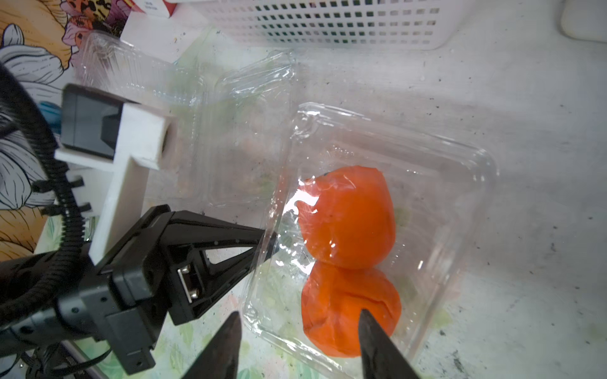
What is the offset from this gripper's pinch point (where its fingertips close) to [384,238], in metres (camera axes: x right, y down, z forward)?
(0.064, -0.022, 0.064)

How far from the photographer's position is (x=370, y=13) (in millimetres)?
208

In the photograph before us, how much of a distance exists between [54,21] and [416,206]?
2.286 feet

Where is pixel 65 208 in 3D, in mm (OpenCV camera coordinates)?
(-141, 6, 129)

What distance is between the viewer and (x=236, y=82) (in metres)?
0.316

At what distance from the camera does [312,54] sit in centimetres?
28.3

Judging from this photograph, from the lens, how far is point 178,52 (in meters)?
0.372

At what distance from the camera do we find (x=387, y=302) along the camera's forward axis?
153 millimetres

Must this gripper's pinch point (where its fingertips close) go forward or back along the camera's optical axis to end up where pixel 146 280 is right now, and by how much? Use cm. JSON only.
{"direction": "forward", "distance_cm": 2.0}

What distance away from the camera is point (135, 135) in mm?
120

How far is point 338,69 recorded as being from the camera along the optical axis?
0.266m

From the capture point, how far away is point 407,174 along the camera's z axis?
220mm

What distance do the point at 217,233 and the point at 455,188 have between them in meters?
0.219

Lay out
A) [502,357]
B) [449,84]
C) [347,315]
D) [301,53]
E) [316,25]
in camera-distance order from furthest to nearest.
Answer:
[301,53] → [316,25] → [449,84] → [502,357] → [347,315]

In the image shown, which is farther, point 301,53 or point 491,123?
point 301,53

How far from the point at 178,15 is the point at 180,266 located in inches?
17.97

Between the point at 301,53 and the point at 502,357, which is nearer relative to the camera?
the point at 502,357

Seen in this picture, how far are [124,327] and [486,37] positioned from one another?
0.379m

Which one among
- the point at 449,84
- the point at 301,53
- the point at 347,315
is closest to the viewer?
the point at 347,315

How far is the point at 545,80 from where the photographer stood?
0.197m

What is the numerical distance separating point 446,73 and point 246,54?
266 mm

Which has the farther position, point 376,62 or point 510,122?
point 376,62

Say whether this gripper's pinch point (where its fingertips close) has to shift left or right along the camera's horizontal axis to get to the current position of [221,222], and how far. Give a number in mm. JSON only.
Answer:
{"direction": "left", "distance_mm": 61}

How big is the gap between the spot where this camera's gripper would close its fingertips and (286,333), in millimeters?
162

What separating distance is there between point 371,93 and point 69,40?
607 millimetres

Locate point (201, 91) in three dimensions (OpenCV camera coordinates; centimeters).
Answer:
(-15.4, -15.7, 33.8)

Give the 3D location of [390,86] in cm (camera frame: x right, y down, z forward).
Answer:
(10.5, -11.8, 24.2)
